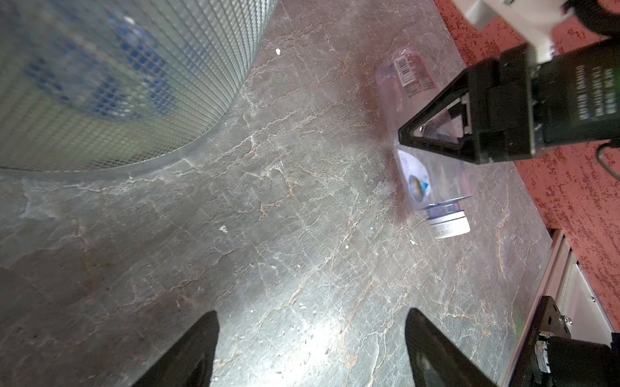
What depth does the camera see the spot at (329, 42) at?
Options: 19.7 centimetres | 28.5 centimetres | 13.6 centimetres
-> 28.5 centimetres
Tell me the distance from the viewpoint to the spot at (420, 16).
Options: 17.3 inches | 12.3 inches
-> 17.3 inches
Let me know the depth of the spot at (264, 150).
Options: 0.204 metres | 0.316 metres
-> 0.204 metres
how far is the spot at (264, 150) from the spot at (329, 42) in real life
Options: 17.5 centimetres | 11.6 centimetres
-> 17.5 centimetres
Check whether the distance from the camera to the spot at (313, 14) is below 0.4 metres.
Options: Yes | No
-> Yes
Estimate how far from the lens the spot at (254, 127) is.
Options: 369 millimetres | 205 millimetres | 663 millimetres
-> 205 millimetres
